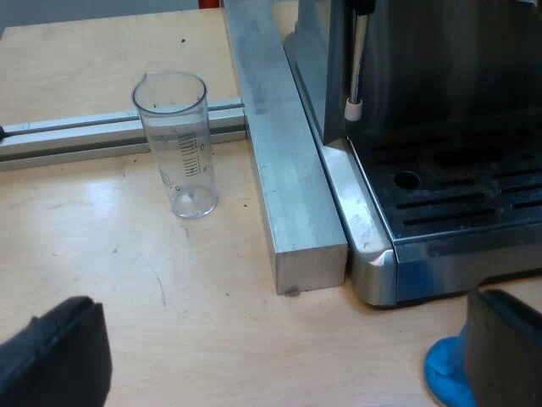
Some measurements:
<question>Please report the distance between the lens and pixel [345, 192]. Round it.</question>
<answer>Approximately 38 cm.</answer>
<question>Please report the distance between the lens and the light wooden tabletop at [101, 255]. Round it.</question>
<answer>Approximately 41 cm.</answer>
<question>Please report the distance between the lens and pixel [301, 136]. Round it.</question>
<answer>Approximately 43 cm.</answer>
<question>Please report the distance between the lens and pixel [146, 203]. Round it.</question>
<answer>Approximately 45 cm.</answer>
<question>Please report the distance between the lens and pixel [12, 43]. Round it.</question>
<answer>Approximately 63 cm.</answer>
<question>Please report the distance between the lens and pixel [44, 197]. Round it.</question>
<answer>Approximately 46 cm.</answer>
